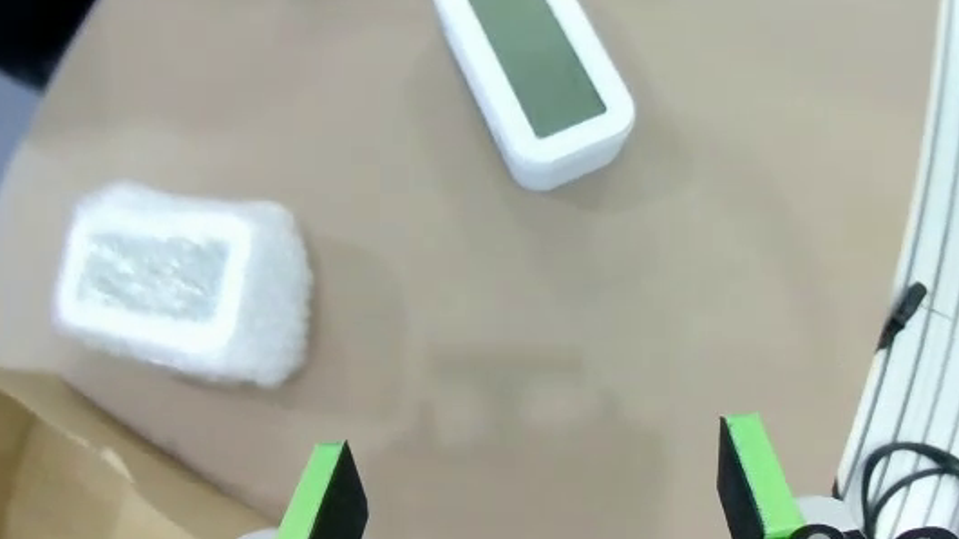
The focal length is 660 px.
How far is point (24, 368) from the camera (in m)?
0.35
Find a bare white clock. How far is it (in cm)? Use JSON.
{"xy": [536, 58], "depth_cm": 33.7}
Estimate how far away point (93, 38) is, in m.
0.40
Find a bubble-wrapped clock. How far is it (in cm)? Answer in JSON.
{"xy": [180, 284], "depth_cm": 29.5}
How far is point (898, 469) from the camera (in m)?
0.46
